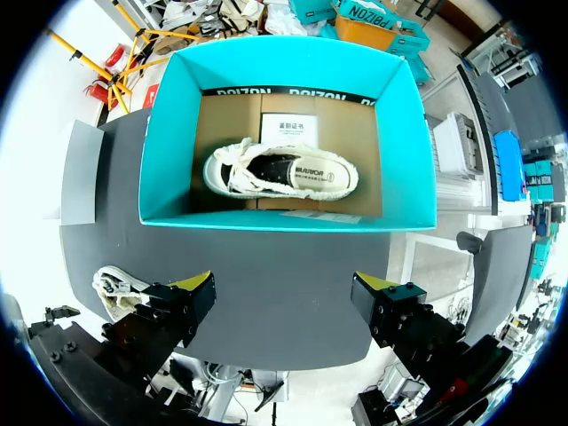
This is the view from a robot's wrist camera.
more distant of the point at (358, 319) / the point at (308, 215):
the point at (358, 319)
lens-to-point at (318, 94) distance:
13 in
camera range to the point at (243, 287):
14 in
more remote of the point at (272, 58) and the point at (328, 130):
the point at (328, 130)
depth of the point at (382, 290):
3 in
